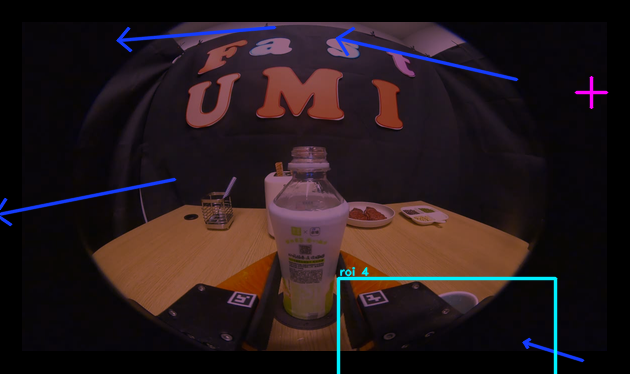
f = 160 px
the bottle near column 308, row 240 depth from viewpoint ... 9.9cm
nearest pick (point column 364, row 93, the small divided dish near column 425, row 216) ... the small divided dish near column 425, row 216
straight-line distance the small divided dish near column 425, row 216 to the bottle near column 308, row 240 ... 49.9cm
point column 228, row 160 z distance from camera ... 55.2cm
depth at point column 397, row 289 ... 6.6cm
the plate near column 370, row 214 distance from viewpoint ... 45.9cm
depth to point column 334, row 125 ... 57.1cm
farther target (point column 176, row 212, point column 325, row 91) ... point column 325, row 91
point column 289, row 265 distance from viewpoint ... 11.0cm
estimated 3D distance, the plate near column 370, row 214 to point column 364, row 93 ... 55.7cm
